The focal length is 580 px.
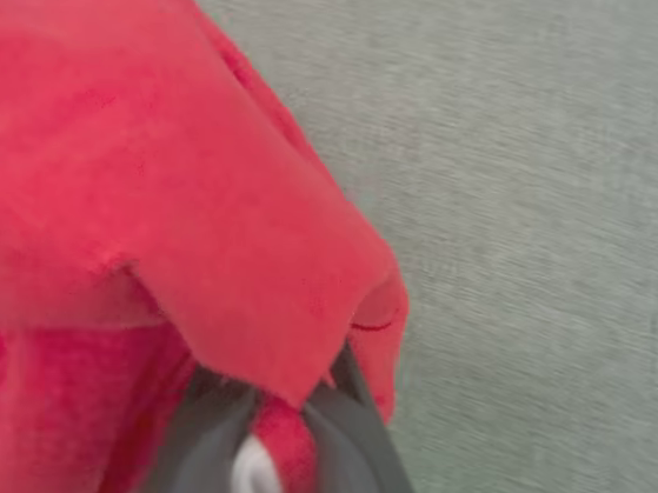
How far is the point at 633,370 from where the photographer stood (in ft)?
0.64

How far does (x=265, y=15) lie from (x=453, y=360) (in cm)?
14.1

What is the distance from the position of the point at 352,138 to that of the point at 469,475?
0.369 ft

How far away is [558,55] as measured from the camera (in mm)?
229

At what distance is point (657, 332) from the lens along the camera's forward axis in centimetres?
19.9

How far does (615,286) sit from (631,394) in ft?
0.11

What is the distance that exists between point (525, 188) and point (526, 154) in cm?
1.3

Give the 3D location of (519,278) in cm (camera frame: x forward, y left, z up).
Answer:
(19.8, -6.1, -1.0)

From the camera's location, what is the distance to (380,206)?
0.20 m

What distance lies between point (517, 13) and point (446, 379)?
0.15m

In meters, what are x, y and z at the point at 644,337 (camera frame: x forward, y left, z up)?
(0.198, -0.100, -0.029)

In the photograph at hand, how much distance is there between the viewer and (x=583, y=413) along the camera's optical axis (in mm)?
189

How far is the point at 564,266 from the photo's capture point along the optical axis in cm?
20.1

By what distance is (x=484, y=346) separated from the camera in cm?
19.0

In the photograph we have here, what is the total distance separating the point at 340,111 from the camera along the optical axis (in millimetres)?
207

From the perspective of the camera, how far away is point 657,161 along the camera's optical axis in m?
0.22

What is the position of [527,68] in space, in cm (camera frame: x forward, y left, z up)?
(22.5, -7.4, 6.7)

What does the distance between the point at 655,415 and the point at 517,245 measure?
0.214 ft
